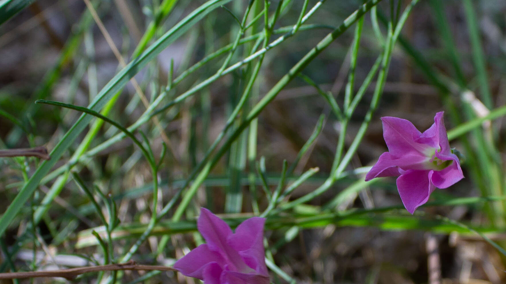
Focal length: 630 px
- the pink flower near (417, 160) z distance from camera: 0.19 m
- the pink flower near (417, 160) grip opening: 0.03 m
